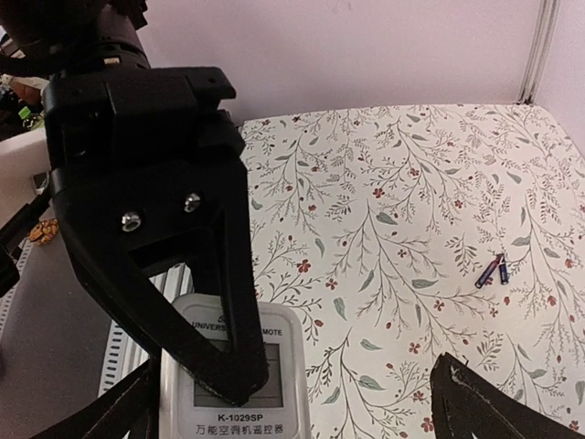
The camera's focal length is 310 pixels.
the point at <55, 311> camera depth (mm) = 431
the point at <323, 210> camera depth (mm) = 465
the point at <253, 95> camera depth (mm) = 640
